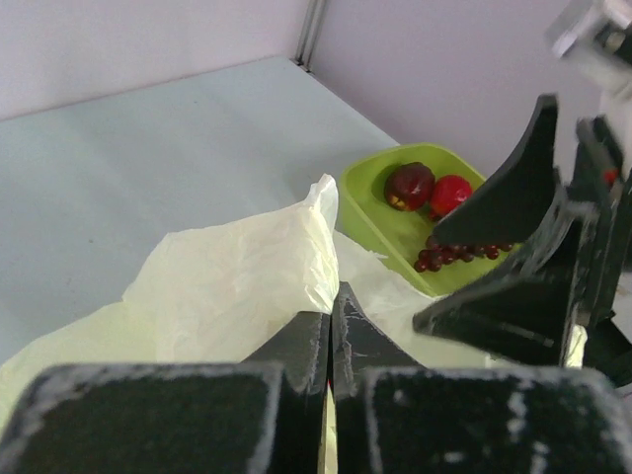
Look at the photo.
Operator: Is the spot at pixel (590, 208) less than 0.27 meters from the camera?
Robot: yes
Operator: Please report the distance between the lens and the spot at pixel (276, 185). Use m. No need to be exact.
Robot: 0.68 meters
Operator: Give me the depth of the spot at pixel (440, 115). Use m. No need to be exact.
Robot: 0.85 meters
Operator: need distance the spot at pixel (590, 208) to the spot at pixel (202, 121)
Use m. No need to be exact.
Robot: 0.66 meters
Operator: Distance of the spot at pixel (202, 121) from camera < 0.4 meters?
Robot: no
